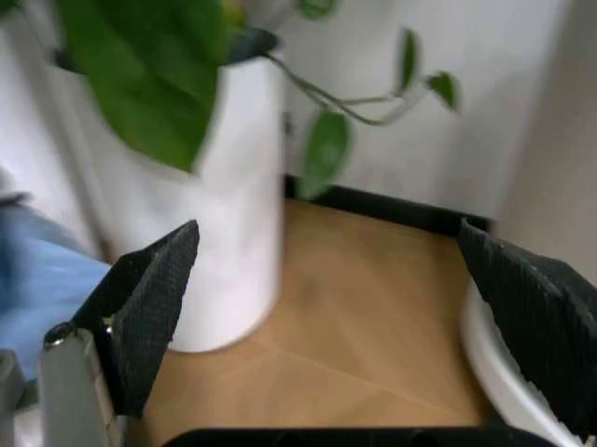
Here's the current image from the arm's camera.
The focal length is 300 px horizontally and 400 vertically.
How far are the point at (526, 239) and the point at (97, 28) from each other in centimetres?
53.8

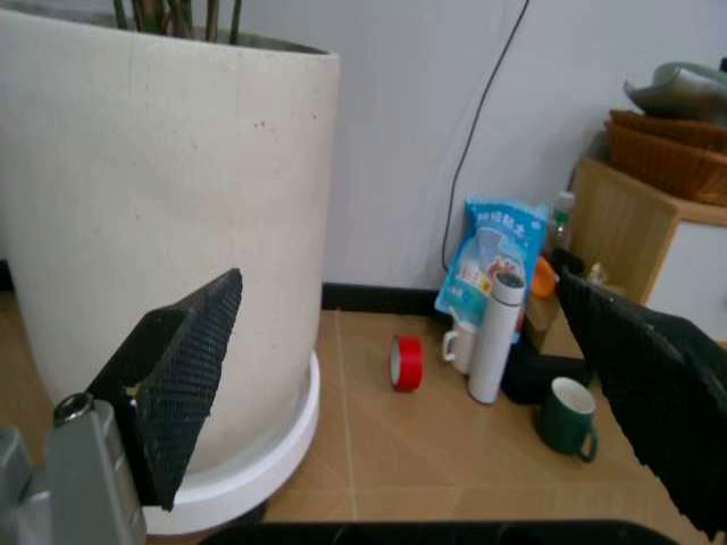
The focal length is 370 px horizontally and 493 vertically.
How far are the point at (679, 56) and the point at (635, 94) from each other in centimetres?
23.6

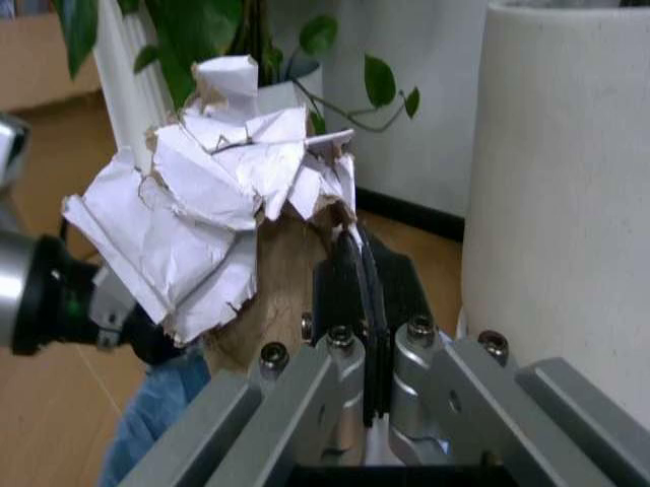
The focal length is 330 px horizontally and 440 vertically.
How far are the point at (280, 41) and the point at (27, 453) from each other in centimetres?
101.8

